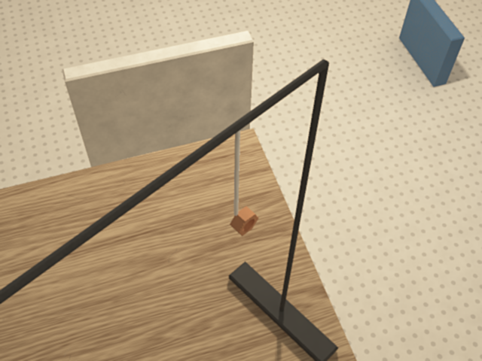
Question: I want to know how far the nut at pixel column 244, row 221 is from the camera. Use meters. No need to be exact.
Answer: That's 0.5 m.

Question: I want to know how far the surface at column 119, row 159 is from the camera. Use meters. No need to be exact.
Answer: That's 1.6 m.

Question: I want to know how far the surface at column 446, row 77 is from the camera. Use meters. No need to be exact.
Answer: That's 2.1 m.

Question: I want to know how far the surface at column 352, row 332 is from the camera. Use meters. No need to be exact.
Answer: That's 1.6 m.

Question: I want to know how far the surface at column 332, row 353 is from the camera. Use meters. No need to be exact.
Answer: That's 0.7 m.

